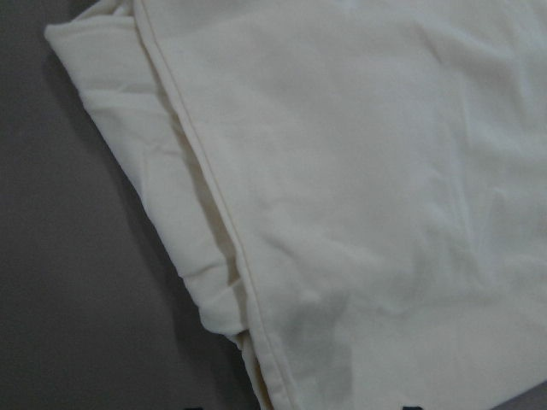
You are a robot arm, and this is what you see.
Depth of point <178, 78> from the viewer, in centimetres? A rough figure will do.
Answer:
roughly 17cm
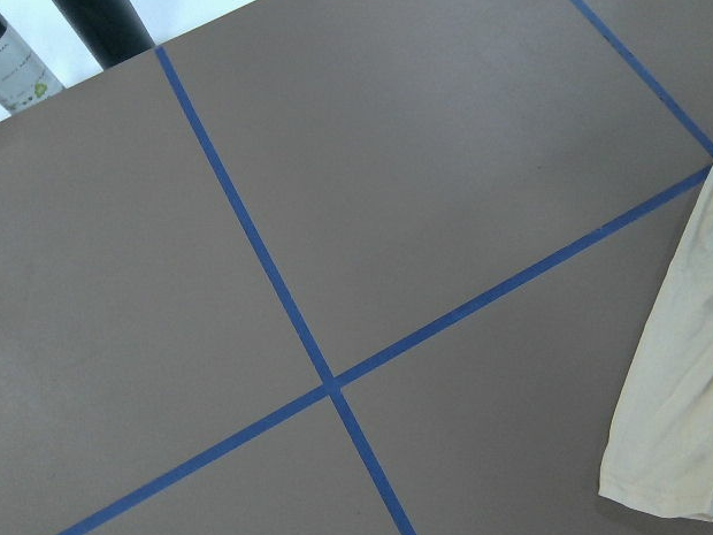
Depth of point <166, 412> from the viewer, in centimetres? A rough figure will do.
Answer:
roughly 44cm
